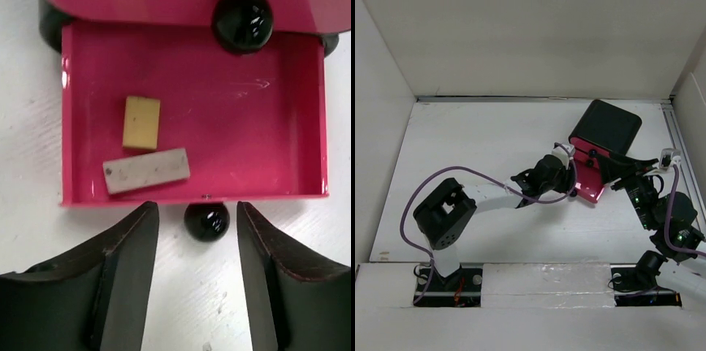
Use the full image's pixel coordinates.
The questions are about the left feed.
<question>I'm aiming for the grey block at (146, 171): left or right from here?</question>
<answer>left</answer>
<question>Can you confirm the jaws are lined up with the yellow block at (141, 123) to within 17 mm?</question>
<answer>no</answer>
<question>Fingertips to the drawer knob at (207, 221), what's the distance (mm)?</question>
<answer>about 54 mm</answer>
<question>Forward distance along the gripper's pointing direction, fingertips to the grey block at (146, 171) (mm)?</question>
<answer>about 49 mm</answer>
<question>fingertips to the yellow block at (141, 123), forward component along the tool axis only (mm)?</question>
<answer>about 74 mm</answer>
